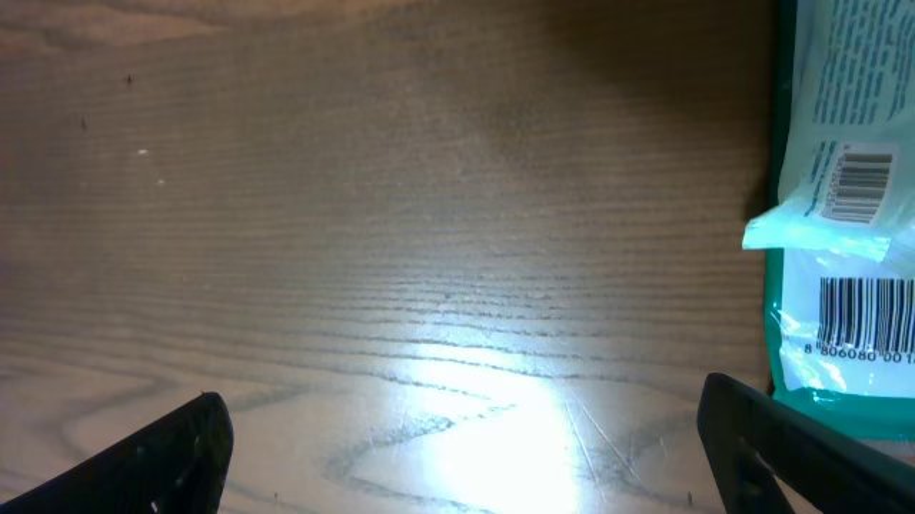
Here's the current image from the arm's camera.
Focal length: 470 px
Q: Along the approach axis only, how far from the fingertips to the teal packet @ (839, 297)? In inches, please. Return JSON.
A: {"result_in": 3.0}
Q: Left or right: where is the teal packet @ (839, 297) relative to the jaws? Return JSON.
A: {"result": "right"}
